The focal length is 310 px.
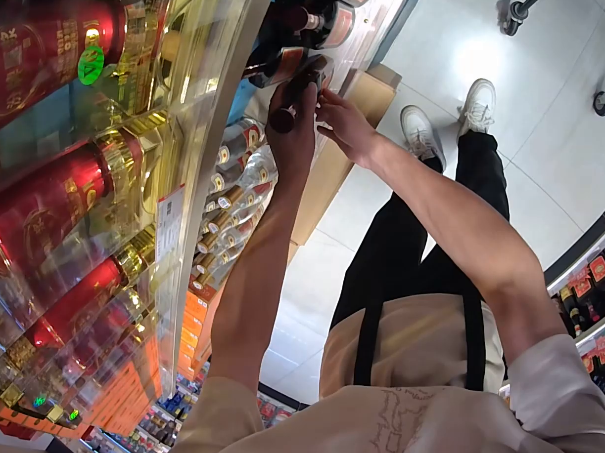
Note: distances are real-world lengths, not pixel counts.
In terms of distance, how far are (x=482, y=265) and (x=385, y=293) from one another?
0.28 m

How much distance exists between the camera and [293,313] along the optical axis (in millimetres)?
1979

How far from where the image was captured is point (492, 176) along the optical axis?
607 mm

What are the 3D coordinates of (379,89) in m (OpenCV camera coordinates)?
(0.172, -0.303, 0.613)

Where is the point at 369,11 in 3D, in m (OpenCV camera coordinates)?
(0.132, -0.421, 0.477)

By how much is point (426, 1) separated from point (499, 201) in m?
0.77

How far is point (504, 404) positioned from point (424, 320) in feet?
0.78

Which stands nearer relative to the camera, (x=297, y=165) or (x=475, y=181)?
(x=297, y=165)

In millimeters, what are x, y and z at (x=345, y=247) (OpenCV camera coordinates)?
(203, 102, 1439)

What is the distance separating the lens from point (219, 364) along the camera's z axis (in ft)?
1.11

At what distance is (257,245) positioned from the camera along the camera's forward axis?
0.39m

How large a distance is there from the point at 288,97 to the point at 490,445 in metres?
0.50

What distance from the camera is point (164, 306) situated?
0.45 m

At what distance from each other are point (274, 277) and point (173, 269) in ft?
0.46

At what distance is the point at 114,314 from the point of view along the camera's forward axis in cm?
39.6

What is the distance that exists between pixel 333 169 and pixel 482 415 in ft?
2.20

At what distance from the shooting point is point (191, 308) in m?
0.78

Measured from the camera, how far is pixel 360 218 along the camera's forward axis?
1317 millimetres

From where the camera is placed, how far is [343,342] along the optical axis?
1.653 feet
